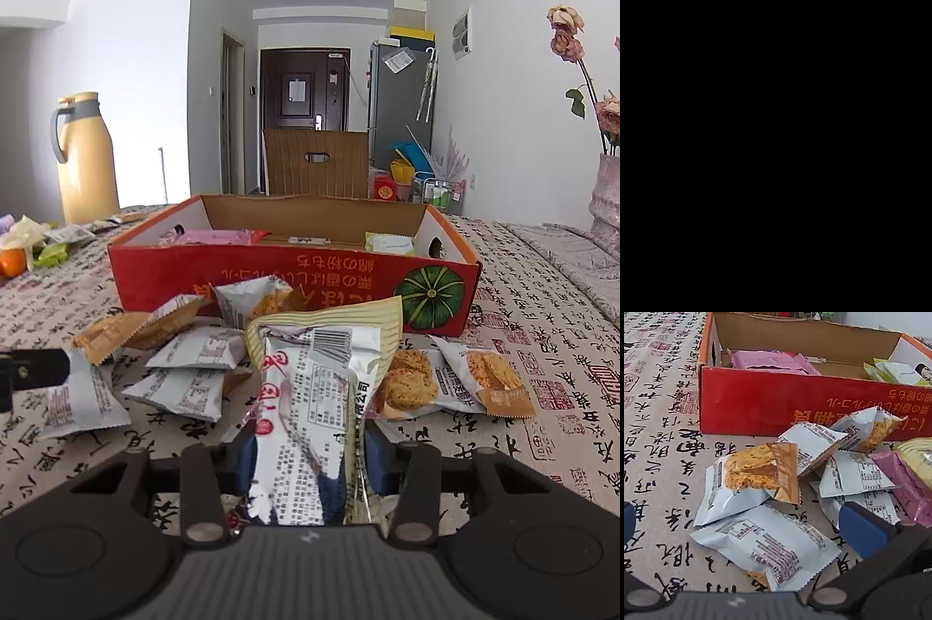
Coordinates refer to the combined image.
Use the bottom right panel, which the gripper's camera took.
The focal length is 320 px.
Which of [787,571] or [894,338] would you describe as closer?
[787,571]

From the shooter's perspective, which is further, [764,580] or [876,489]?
[876,489]

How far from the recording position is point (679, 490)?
235 mm

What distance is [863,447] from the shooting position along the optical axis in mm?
288

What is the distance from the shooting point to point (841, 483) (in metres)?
0.235

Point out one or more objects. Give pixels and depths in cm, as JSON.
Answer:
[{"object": "white packet", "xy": [770, 546], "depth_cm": 18.2}]

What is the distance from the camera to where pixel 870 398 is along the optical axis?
291 mm

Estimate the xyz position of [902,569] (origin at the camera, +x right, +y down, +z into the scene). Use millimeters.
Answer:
(34, 29, 79)

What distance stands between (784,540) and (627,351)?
16.13 inches

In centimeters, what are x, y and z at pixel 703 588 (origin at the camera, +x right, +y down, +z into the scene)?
(-4.2, 7.4, 17.6)

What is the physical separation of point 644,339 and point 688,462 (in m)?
0.344

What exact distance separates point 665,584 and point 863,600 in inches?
5.59

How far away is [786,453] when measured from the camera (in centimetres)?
23.1

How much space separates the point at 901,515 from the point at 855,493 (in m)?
0.053

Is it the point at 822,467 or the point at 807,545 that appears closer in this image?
the point at 807,545

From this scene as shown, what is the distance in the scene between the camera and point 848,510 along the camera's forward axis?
13.3 centimetres

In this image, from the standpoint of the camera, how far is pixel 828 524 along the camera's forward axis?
0.234 meters

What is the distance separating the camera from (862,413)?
0.896 feet
